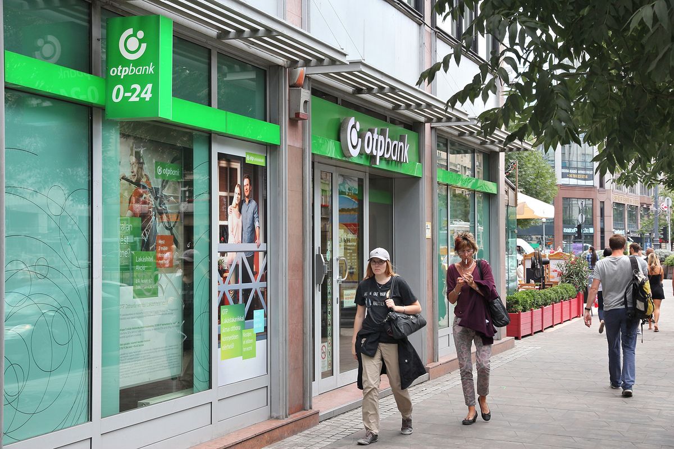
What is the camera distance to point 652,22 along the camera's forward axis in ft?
14.2

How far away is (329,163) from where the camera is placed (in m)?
9.70

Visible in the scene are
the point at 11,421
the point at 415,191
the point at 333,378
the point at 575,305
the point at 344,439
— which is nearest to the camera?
the point at 11,421

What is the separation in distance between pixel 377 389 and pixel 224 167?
2.50m

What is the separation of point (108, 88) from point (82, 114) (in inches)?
9.9

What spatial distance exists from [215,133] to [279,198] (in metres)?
1.15

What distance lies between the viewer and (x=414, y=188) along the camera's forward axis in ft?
38.1

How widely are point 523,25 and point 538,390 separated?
6.48 m

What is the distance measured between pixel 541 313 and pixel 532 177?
33683 millimetres

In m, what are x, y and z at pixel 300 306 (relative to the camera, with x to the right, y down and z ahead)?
(-0.39, 0.86, 8.25)

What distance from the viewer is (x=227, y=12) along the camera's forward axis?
596 cm

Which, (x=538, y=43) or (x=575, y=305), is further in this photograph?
(x=575, y=305)

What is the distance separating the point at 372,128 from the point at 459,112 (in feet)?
5.02

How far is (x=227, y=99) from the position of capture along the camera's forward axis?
24.0 feet

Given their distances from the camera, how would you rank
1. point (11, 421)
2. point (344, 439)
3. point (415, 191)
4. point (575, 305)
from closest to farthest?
point (11, 421) < point (344, 439) < point (415, 191) < point (575, 305)

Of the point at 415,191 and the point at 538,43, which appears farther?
the point at 415,191

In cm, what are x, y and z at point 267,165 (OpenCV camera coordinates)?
(-70, -60, 796)

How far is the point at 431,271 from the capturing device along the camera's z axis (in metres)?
11.9

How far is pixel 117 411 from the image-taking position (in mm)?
5840

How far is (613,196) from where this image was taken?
77.2 metres

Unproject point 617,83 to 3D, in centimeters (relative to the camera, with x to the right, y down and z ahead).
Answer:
(207, -104, 580)

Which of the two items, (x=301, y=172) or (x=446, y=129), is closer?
(x=301, y=172)

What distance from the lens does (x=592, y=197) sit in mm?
74312
